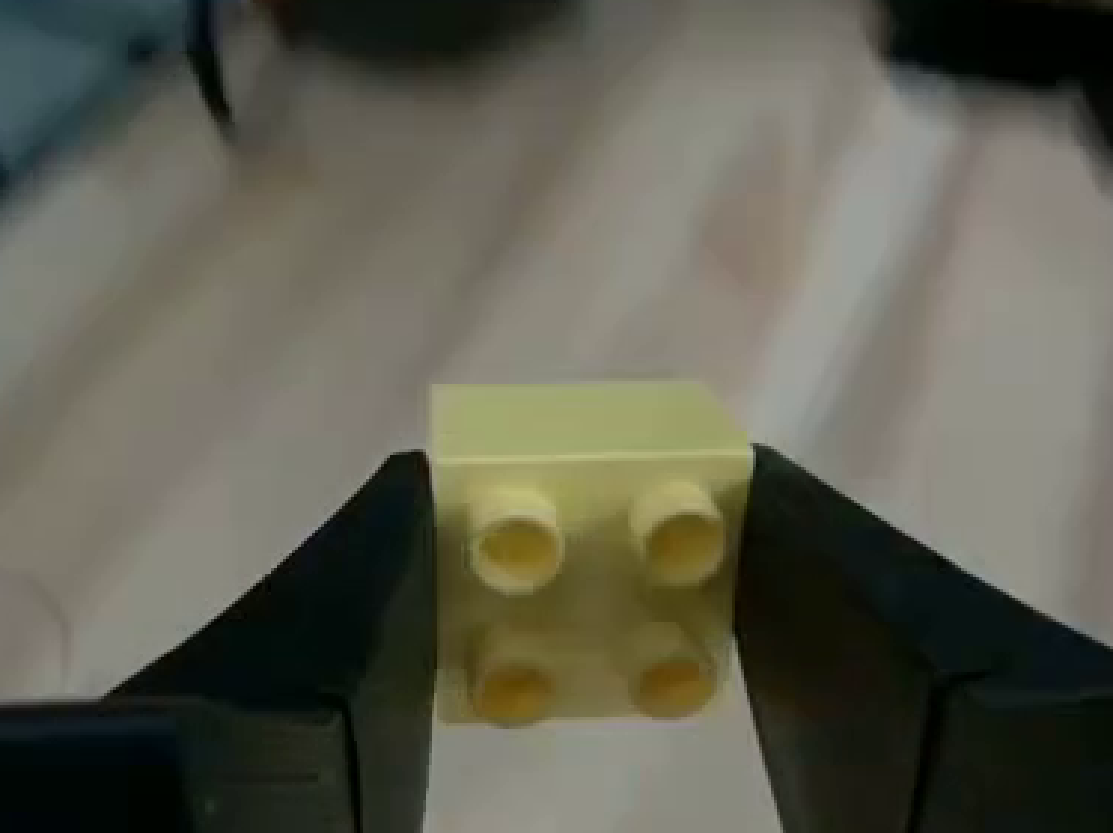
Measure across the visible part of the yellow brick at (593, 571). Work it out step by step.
Physical size ≈ 3.5 cm
Opposite edges: (588, 386), (598, 716)
Apparent size = √((598 − 588)² + (716 − 386)²) = 330 px
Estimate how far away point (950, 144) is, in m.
0.35
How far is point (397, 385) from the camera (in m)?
0.30
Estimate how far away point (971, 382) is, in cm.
28.8
